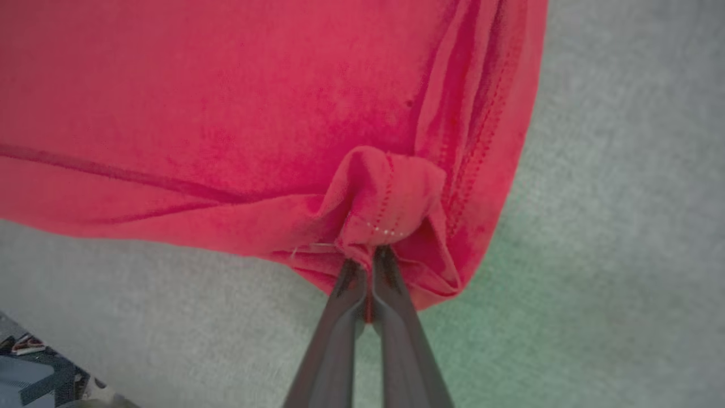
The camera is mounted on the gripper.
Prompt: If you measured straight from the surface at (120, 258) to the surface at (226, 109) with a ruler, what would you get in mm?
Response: 84

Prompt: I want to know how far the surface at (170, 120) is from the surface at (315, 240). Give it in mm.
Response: 76

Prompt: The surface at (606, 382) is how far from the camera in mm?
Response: 106

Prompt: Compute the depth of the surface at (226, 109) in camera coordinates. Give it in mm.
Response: 107

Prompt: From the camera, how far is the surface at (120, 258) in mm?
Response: 123

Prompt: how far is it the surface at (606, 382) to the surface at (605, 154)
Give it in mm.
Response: 89

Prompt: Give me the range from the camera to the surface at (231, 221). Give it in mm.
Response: 104

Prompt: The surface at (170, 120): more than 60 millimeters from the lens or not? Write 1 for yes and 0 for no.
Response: 1

